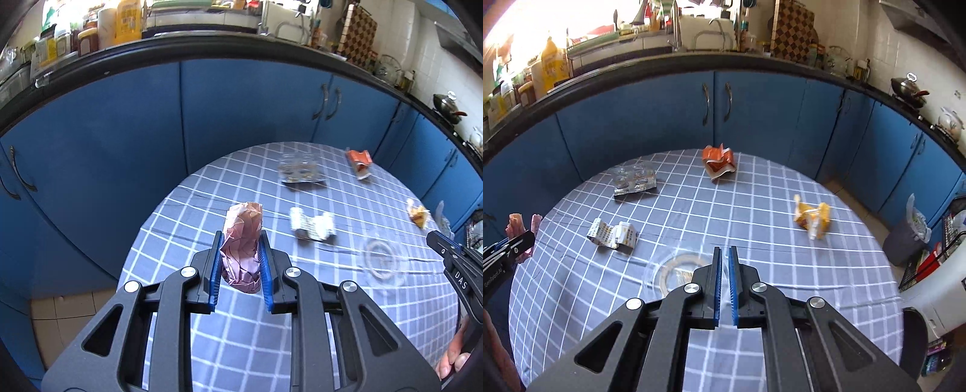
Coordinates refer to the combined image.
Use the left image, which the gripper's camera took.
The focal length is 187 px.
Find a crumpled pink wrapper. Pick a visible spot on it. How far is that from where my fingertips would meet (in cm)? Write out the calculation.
Where the fingertips would meet: at (240, 243), depth: about 13.1 cm
Crumpled pink wrapper: at (243, 238), depth: about 9.8 cm
Ahead = object depth - fingertip depth = 9.8 - 13.1 = -3.3 cm
Right of the fingertips: about 0.2 cm
Down from the fingertips: about -1.1 cm
Total distance = sqrt(ahead^2 + right^2 + down^2) = sqrt((-3.3)^2 + 0.2^2 + (-1.1)^2) = 3.5 cm
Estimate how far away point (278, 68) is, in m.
0.299
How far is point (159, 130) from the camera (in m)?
0.287
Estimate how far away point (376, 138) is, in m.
0.790
